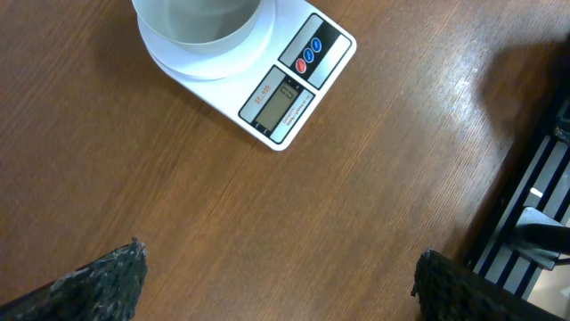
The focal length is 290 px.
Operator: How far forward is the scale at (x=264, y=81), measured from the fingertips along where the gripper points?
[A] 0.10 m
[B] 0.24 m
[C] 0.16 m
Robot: B
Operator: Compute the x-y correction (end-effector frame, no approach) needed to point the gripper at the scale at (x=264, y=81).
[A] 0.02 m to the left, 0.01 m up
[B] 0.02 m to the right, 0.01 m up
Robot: A
